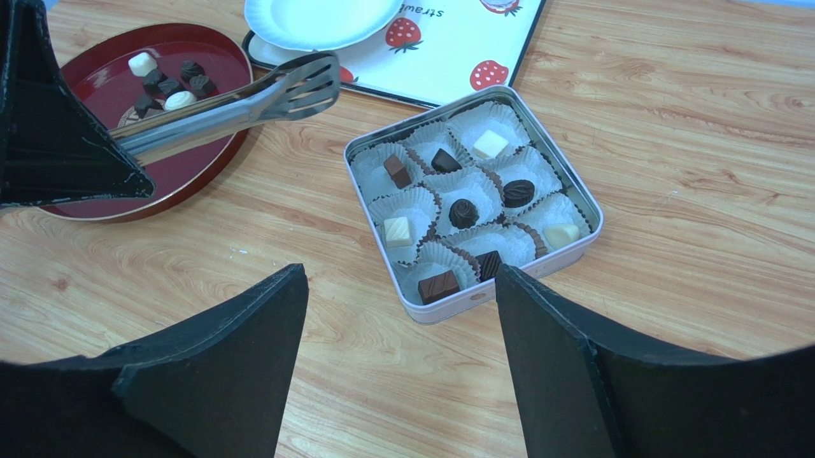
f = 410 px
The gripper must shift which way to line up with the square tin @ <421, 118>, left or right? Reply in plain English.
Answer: I'm going with right.
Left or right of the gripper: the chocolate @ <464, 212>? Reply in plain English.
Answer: Right, judging by the image.
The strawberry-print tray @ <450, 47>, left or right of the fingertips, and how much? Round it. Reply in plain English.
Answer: That's 6 cm to the right.
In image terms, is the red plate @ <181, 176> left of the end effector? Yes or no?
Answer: Yes.
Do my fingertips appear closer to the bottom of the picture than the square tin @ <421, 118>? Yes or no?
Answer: Yes.
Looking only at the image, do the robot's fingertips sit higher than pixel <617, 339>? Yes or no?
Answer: Yes.
